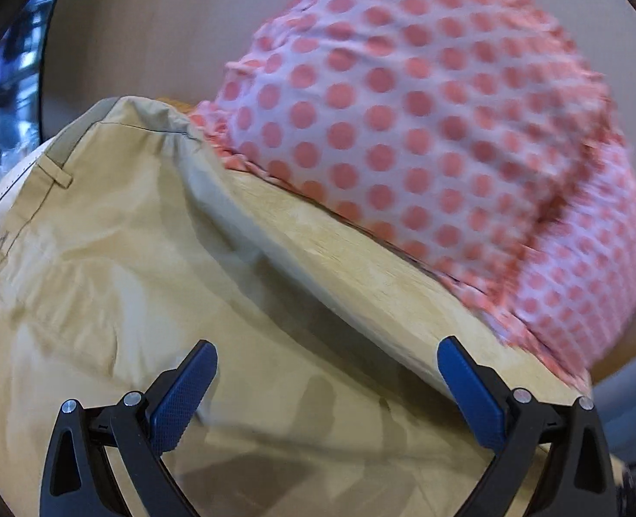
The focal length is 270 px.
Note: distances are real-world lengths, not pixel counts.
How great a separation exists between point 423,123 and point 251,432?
0.29 meters

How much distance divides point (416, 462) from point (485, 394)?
0.13m

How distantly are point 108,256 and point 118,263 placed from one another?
0.040ft

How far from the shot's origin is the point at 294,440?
0.12 metres

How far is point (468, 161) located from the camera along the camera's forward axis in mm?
235

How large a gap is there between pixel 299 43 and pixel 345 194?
0.18 meters

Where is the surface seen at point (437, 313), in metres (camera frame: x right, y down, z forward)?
(0.130, 0.060, 0.265)

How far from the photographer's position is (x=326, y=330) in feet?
0.61

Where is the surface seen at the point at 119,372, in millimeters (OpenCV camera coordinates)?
(-108, 60, 104)

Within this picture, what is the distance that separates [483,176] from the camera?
0.24 m

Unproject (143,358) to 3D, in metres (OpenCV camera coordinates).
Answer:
(-0.096, 0.054, 0.115)

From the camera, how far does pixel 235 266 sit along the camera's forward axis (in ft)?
0.62

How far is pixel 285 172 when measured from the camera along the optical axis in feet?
0.91

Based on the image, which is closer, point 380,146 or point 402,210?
point 380,146

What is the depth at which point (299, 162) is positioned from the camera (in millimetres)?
266

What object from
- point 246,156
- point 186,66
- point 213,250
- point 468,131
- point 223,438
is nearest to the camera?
point 223,438

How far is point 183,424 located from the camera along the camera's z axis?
0.07 meters

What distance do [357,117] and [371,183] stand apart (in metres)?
0.07

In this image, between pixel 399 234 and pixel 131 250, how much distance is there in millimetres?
257

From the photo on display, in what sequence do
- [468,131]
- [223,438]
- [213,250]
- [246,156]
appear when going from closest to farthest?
[223,438]
[213,250]
[468,131]
[246,156]

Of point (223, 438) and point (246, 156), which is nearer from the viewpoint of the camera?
point (223, 438)

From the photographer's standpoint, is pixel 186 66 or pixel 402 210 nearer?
pixel 402 210

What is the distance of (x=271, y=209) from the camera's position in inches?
10.19
